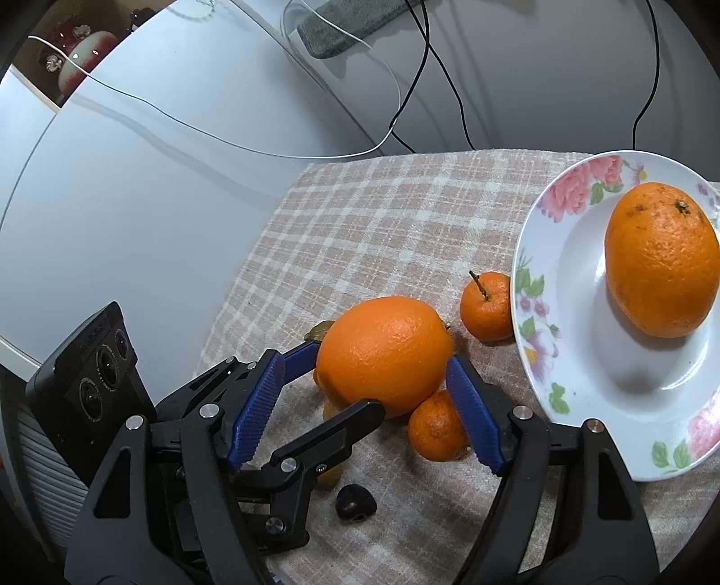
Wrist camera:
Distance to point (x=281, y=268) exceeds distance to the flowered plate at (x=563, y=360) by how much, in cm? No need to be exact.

21 cm.

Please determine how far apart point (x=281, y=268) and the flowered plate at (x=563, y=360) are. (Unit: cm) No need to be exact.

29 cm.

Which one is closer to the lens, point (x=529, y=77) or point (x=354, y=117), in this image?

Point (x=529, y=77).

